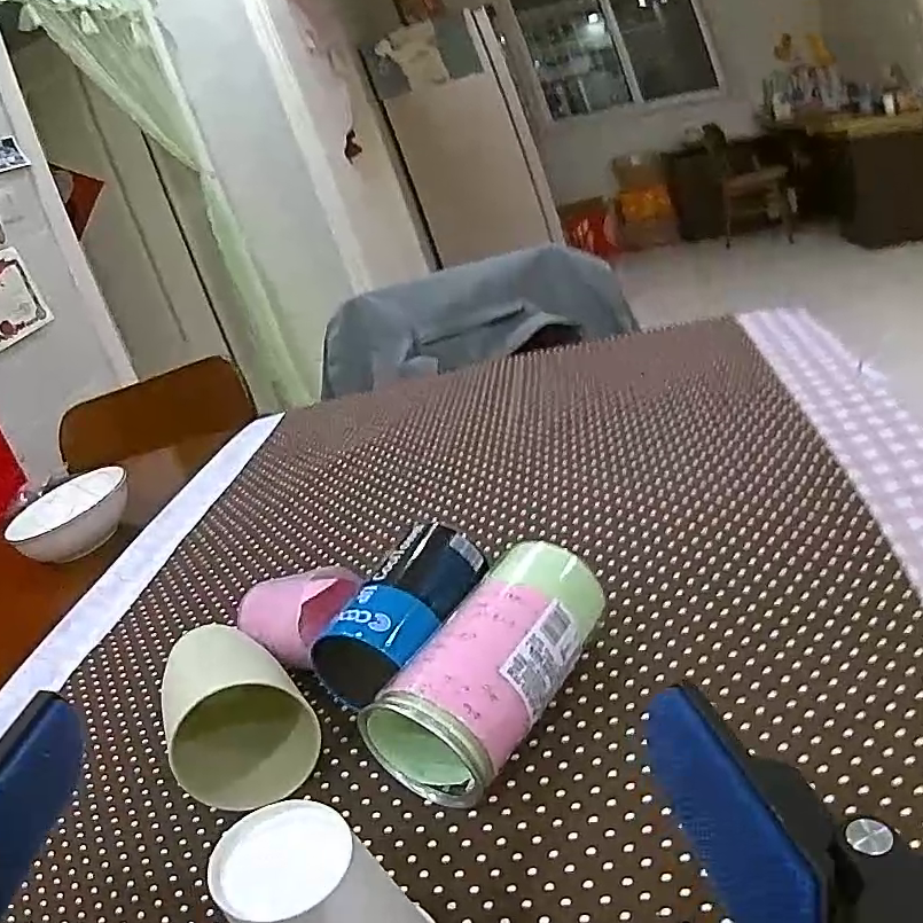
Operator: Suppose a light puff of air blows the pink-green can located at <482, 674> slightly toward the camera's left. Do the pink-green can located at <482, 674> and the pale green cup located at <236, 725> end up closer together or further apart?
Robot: Closer together.
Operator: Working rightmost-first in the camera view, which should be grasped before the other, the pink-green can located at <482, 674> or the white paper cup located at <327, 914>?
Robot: The pink-green can.
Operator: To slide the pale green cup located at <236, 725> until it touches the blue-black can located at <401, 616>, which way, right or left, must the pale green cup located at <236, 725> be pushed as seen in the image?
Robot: Right.
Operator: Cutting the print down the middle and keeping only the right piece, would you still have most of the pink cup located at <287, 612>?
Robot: No.
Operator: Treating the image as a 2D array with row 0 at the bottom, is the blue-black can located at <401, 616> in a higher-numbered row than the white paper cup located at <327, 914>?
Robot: Yes.
